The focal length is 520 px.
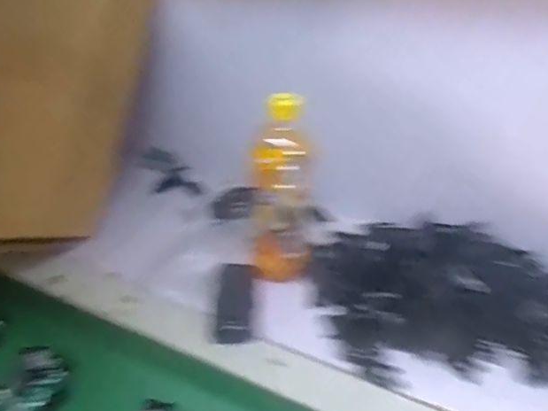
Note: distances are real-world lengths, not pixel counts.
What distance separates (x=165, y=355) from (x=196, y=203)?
278mm

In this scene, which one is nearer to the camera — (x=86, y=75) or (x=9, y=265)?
(x=9, y=265)

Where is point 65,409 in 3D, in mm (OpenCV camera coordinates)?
(-190, 187, 473)

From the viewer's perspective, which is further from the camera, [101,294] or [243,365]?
[101,294]

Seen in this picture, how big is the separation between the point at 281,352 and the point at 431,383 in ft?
0.481

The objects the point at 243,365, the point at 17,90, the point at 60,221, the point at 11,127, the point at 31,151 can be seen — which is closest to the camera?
the point at 243,365

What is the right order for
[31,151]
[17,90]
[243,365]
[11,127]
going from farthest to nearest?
[31,151], [11,127], [17,90], [243,365]

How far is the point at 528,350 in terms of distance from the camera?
52.3 cm

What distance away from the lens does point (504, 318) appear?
0.544 meters

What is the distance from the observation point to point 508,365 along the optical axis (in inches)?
20.34

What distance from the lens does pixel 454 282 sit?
56.8 centimetres

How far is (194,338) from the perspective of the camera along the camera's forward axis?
54.2 centimetres

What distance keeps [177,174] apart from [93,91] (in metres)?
0.183

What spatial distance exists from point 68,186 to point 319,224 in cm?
45.9

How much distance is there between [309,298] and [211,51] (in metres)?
0.409

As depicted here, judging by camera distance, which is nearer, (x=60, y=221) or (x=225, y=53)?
(x=225, y=53)

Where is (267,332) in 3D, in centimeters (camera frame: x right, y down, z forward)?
(-0.7, 13.2, 54.4)

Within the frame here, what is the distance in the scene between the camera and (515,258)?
59.6 cm

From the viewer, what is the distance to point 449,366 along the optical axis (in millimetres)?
519

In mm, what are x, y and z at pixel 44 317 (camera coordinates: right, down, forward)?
(-244, 119, 549)

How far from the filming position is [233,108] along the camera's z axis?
0.890 meters

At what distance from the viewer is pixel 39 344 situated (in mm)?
514

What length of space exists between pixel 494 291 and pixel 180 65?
513 millimetres
